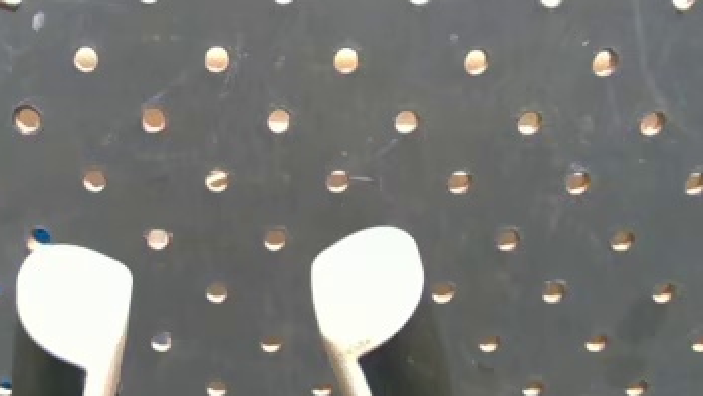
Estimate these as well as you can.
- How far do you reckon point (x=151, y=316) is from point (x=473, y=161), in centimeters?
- Roughly 7.9 cm.
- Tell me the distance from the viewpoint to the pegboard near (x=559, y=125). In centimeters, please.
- Maybe 15.1 cm.
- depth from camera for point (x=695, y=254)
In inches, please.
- Point (x=695, y=254) sits about 6.5 in away.
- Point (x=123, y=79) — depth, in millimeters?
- I'd estimate 128 mm.
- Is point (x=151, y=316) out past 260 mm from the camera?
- No
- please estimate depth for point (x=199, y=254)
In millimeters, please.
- 142 mm.
